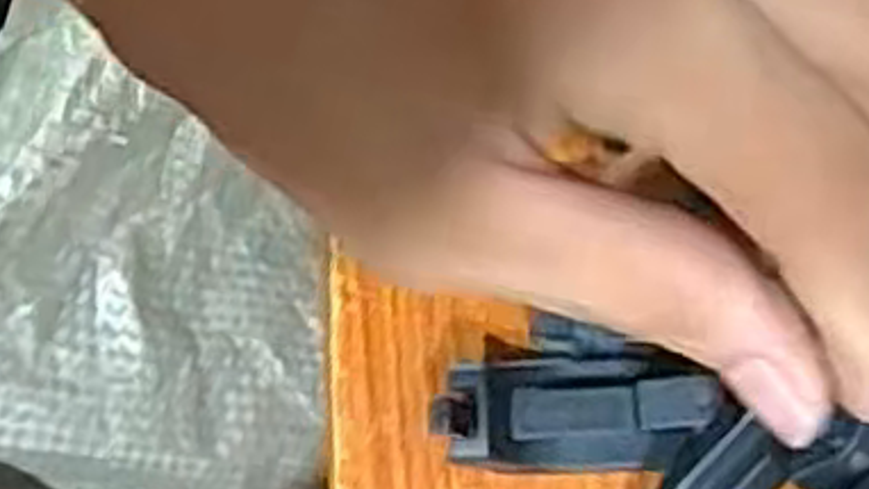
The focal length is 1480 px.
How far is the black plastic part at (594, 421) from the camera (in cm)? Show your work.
Edge pixels: (432, 413), (717, 413)
Physical span: about 4.6 cm
Span in the image = 717 - 432 = 285 px
Distance = focal length * physical span / span in the image = 1480 * 4.6 / 285 = 23.9 cm
